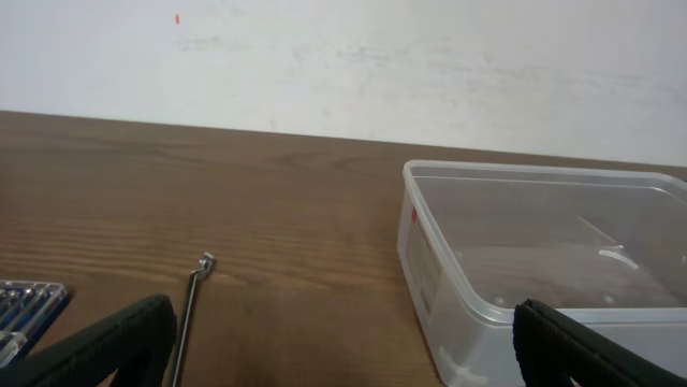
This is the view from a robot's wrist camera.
how far in front of the tool tip is the thin metal key @ 199,274, along the approach
Round it.
Approx. 18 cm
Compute the distance between the fingertips and the container @ 564,237. Round it.
Approx. 42 cm
Would you say the thin metal key @ 199,274 is left or right of the gripper?
Left
